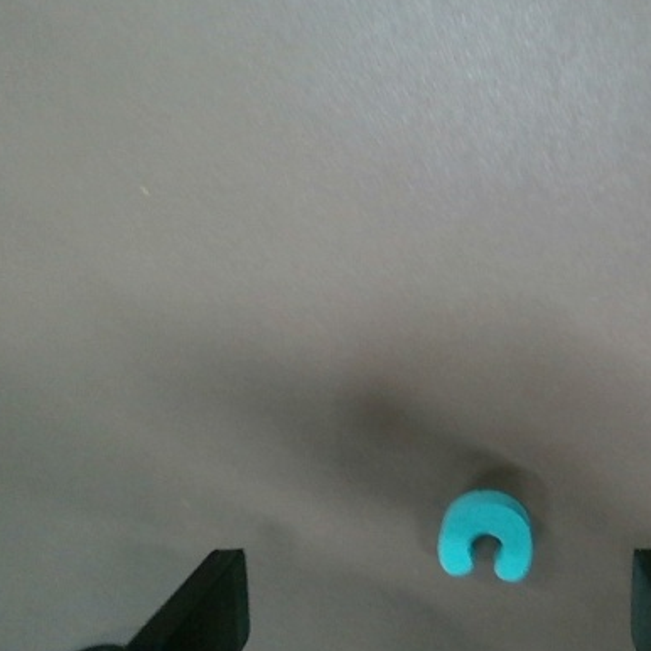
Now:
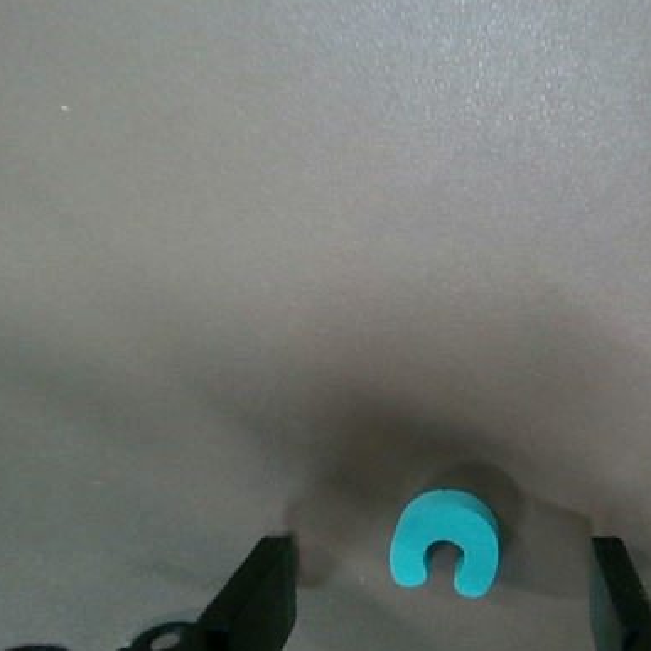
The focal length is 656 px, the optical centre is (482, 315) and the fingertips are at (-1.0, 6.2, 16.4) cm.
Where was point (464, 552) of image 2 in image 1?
[503, 543]
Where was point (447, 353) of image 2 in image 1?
[473, 372]
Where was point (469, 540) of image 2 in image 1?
[507, 533]
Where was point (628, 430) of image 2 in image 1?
[636, 431]
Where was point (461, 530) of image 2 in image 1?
[499, 524]
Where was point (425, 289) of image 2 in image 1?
[443, 315]
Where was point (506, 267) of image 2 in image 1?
[519, 296]
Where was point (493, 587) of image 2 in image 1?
[529, 573]
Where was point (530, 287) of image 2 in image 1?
[542, 312]
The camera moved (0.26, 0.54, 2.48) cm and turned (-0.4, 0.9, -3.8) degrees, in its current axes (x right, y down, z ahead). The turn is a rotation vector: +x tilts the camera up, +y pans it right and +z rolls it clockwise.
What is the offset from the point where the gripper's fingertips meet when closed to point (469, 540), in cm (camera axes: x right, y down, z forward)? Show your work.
Same point in image 1: (507, 533)
Lens distortion: small, but the shift is too small to rely on once the turn is undone
Depth by eye ≈ 14.7 cm
Right of the camera = (x - centre x) × depth / focal length = (469 - 482) × 14.7 / 656 = -0.3 cm
Down from the camera = (y - centre y) × depth / focal length = (540 - 315) × 14.7 / 656 = 5.0 cm
Offset = (right, down, depth) - fingertips = (-0.3, 5.0, 14.7) - (-1.0, 6.2, 16.4) = (0.7, -1.2, -1.7) cm
If I closed now, would that point be between the fingertips? maybe
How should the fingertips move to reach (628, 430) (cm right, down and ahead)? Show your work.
Same point in image 1: (636, 431)
Lens distortion: small, but the shift is too small to rely on once the turn is undone
Depth by eye ≈ 15.0 cm
Right of the camera = (x - centre x) × depth / focal length = (628 - 482) × 15.0 / 656 = 3.3 cm
Down from the camera = (y - centre y) × depth / focal length = (430 - 315) × 15.0 / 656 = 2.6 cm
Offset = (right, down, depth) - fingertips = (3.3, 2.6, 15.0) - (-1.0, 6.2, 16.4) = (4.3, -3.6, -1.4) cm
If I closed now, would that point be between the fingertips? no
